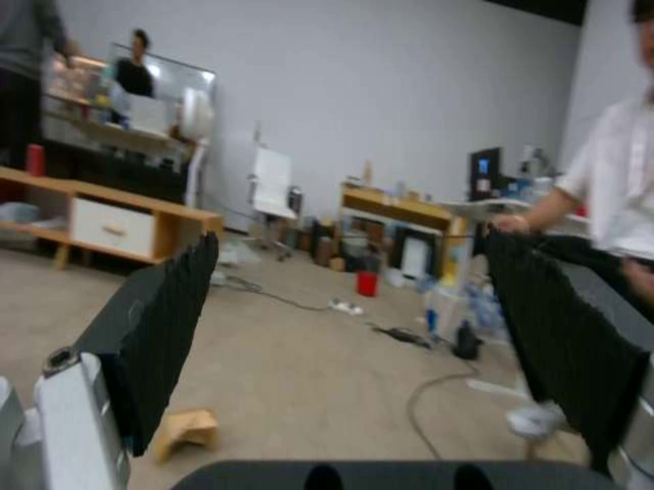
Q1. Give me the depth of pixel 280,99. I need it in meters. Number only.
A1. 4.794

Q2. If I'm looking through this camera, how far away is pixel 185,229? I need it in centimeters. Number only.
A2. 210.1

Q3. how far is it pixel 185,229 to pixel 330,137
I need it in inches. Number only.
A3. 122.2

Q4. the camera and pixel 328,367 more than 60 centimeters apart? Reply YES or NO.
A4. YES

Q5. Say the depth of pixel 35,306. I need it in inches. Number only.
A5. 56.6

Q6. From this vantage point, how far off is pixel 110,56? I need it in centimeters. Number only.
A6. 459.9

